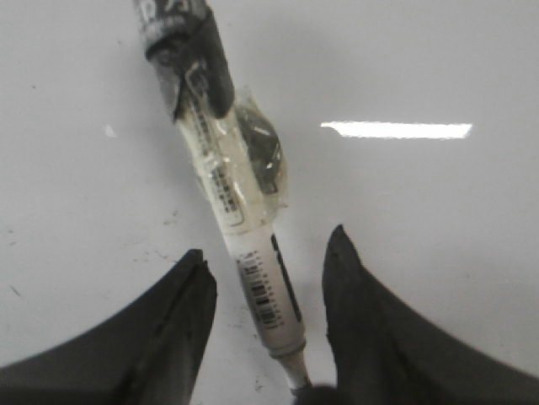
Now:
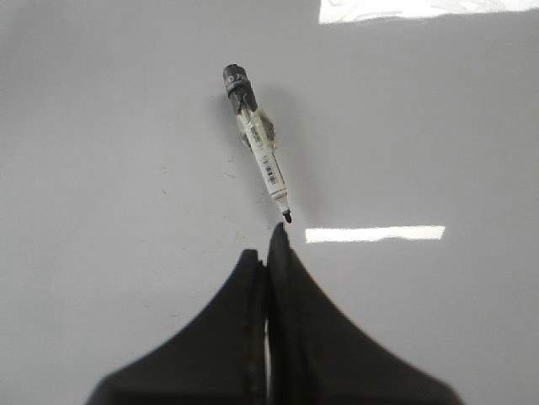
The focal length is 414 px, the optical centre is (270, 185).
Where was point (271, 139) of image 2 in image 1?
[271, 190]
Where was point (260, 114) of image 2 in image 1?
[243, 117]
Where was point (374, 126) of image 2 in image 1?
out of view
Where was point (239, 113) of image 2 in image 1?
[181, 119]
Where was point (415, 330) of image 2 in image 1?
out of view
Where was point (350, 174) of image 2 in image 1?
[474, 277]
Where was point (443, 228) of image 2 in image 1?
out of view
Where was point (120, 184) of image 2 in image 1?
out of view
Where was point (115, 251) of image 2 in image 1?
out of view
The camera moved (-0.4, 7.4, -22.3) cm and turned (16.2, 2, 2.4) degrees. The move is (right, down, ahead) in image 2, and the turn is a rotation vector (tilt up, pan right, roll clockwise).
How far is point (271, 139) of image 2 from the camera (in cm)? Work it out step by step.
Same point in image 1: (271, 190)
Lens distortion: small
Corrected for the turn = (271, 190) rotated by (-16.2, -2, -2.4) degrees = (259, 311)
Parallax in y = 311 − 139 = 172 px
Pixels from centre = 311 − 185 = 126 px
Depth = (focal length × move down − pixels from centre × move ahead) / parallax = (414 × 7.4 − 126 × (-22.3)) / 172 = (3063.6 − (-2809.8)) / 172 = 5873.4 / 172 = 34.1 cm
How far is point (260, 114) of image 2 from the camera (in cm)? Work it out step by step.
Same point in image 1: (243, 117)
Lens distortion: small
Corrected for the turn = (243, 117) rotated by (-16.2, -2, -2.4) degrees = (228, 236)
Parallax in y = 236 − 114 = 122 px
Pixels from centre = 236 − 185 = 51 px
Depth = (focal length × move down − pixels from centre × move ahead) / parallax = (414 × 7.4 − 51 × (-22.3)) / 122 = (3063.6 − (-1137.3)) / 122 = 4200.9 / 122 = 34.4 cm
